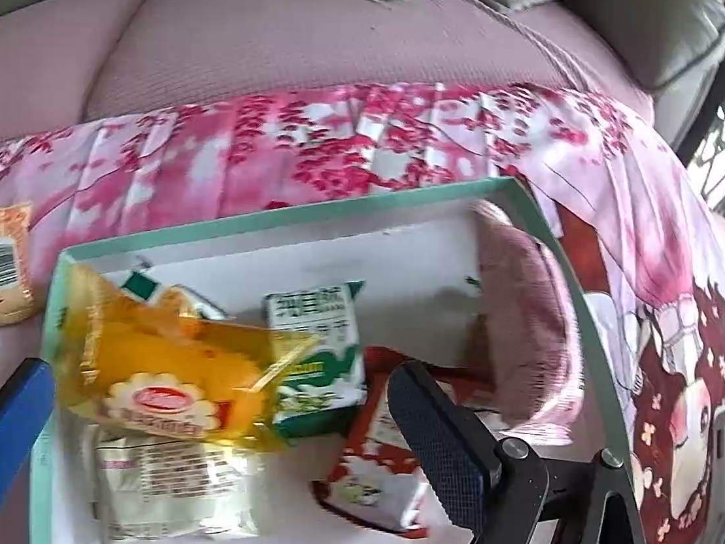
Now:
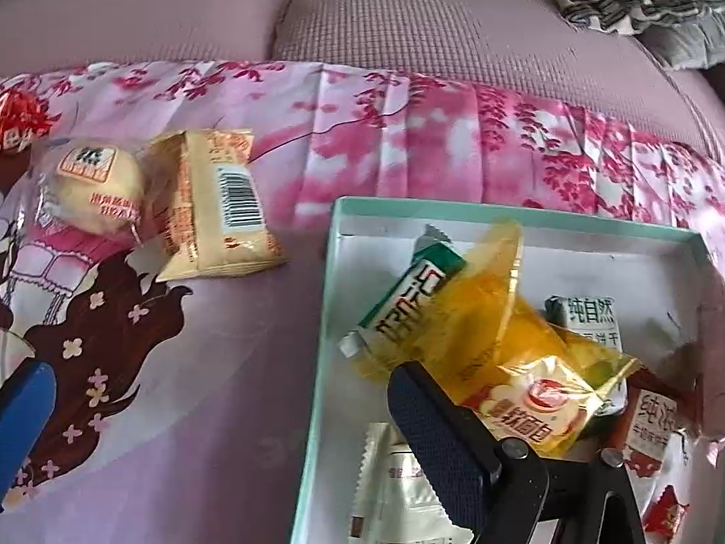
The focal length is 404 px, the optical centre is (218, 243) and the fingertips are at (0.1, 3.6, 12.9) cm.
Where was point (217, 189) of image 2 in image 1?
out of view
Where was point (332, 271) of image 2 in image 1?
[52, 313]
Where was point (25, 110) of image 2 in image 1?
out of view
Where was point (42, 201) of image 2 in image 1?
out of view
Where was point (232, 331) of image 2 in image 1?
[13, 366]
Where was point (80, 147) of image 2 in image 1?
out of view
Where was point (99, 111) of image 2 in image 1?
out of view
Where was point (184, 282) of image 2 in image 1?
out of view
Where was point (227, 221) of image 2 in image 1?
out of view
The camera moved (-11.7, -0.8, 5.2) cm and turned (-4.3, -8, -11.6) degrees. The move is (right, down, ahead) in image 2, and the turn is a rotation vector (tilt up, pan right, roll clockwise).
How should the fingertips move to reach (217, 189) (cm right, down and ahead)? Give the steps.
Same point in image 1: out of view, so can't triangulate
Depth ≈ 20.5 cm
Right of the camera = (x - centre x) · depth / focal length = (217 - 218) · 20.5 / 404 = -0.1 cm
Down from the camera = (y - centre y) · depth / focal length = (189 - 243) · 20.5 / 404 = -2.7 cm
From the fingertips = (right, down, depth) - fingertips = (-0.1, -2.7, 20.5) - (0.1, 3.6, 12.9) = (-0.2, -6.3, 7.6) cm
Between the fingers? no
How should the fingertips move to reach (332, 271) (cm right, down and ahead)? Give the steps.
Same point in image 1: (52, 313)
Lens distortion: too large to triangulate
Depth ≈ 17.4 cm
Right of the camera ≈ 5.1 cm
Down from the camera ≈ 1.2 cm
From the fingertips = (right, down, depth) - fingertips = (5.1, 1.2, 17.4) - (0.1, 3.6, 12.9) = (5.0, -2.4, 4.5) cm
Between the fingers? no
